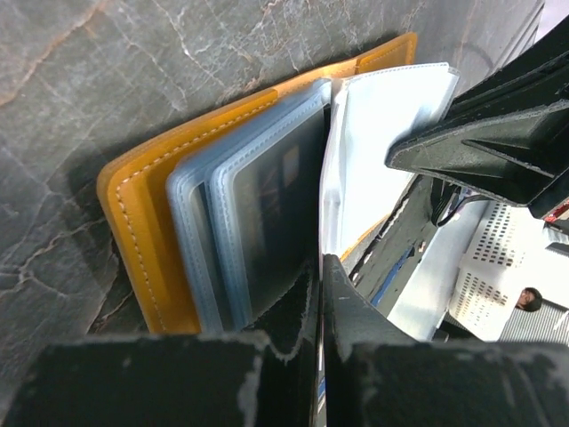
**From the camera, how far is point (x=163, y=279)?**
Maybe 9.8 cm.

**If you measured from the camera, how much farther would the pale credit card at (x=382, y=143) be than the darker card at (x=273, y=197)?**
Roughly 5.2 cm.

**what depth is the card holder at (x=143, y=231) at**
It's 8.8 cm away.

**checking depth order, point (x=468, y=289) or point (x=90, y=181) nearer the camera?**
I'd say point (x=90, y=181).

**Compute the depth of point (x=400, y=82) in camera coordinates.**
The camera is 14.9 cm from point (x=400, y=82).

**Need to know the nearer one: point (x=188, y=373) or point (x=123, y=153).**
Point (x=188, y=373) is closer to the camera.

